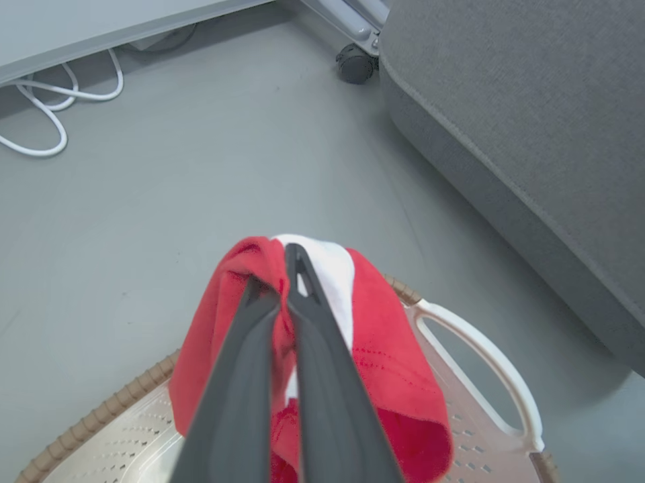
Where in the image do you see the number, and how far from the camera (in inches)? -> no number in this image
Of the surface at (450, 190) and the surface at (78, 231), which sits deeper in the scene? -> the surface at (450, 190)
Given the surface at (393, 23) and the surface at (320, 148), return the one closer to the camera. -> the surface at (393, 23)
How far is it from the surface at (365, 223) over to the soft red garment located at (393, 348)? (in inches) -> 13.6 inches
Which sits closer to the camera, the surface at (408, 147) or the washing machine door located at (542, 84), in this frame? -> no washing machine door in this image
